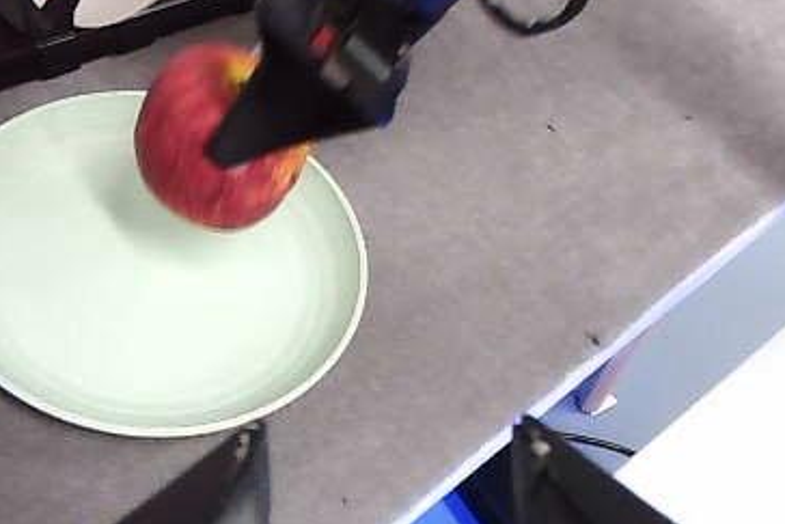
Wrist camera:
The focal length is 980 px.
From the green plate at [98, 320], is the gripper toward the left or right edge of the image?

Right

What horizontal direction in the frame should the apple be shifted so that it lines up with the gripper?

Right

If the robot picked up the green plate at [98, 320], which way would it have to carry it in the image to reach the apple, down or up?

Up

